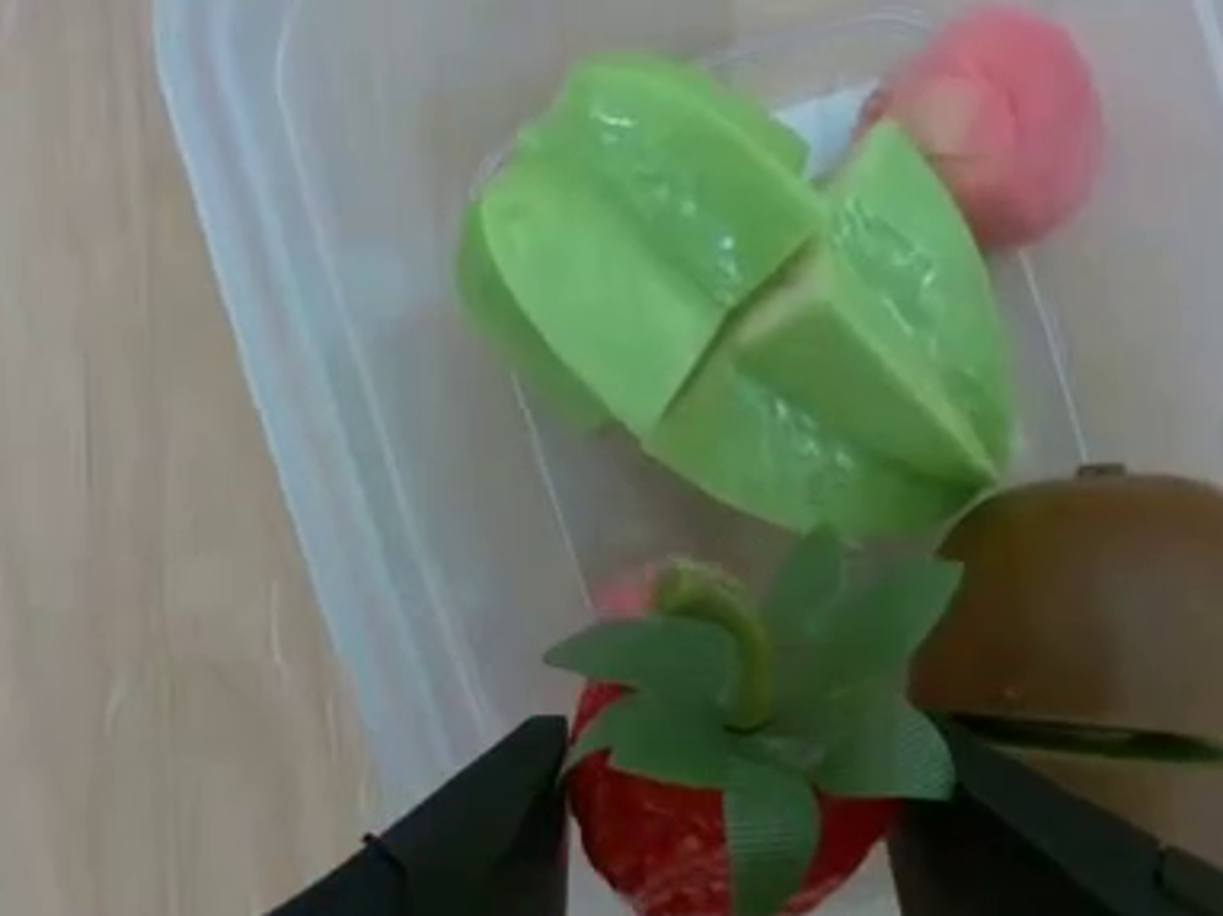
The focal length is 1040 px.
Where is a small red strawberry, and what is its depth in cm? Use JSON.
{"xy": [752, 738], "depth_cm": 8.8}
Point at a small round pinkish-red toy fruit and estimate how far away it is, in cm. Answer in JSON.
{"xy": [991, 100], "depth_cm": 12.6}
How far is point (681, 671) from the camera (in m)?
0.09
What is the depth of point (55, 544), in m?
0.17
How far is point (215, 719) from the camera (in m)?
0.17
